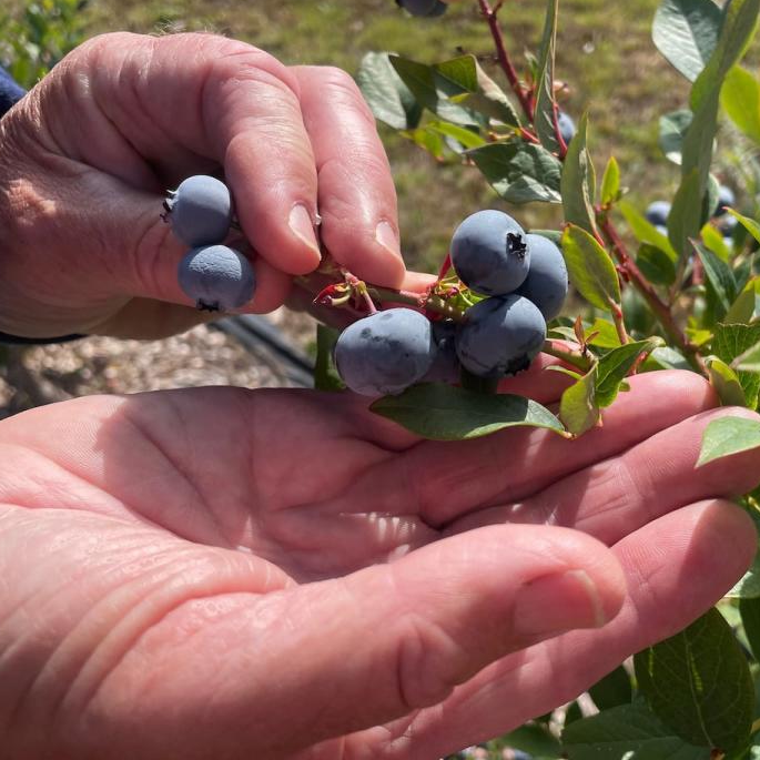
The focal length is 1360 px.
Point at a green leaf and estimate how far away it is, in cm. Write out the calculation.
Location: (460, 412)
Endpoints: (372, 407), (563, 425)
Size in the image = √((563 − 372)² + (425 − 407)²) = 192 px
Physical size ≈ 3.3 cm
Depth = focal length × physical size / size in the image = 1360 × 3.3 / 192 = 23.4 cm
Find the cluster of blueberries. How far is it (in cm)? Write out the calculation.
Location: (482, 326)
Endpoints: (346, 386), (561, 255)
Size in the image = √((561 − 346)² + (386 − 255)²) = 252 px
Physical size ≈ 4.2 cm
Depth = focal length × physical size / size in the image = 1360 × 4.2 / 252 = 22.7 cm
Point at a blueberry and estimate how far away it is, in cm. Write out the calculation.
Location: (385, 352)
Endpoints: (338, 373), (431, 331)
Size in the image = √((431 − 338)² + (373 − 331)²) = 102 px
Physical size ≈ 1.7 cm
Depth = focal length × physical size / size in the image = 1360 × 1.7 / 102 = 22.7 cm
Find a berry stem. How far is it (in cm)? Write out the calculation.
Location: (648, 292)
Endpoints: (597, 209), (701, 372)
Size in the image = √((701 − 597)² + (372 − 209)²) = 193 px
Physical size ≈ 3.8 cm
Depth = focal length × physical size / size in the image = 1360 × 3.8 / 193 = 26.8 cm
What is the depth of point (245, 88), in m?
0.295
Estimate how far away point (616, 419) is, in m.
0.253
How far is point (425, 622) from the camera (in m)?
0.211
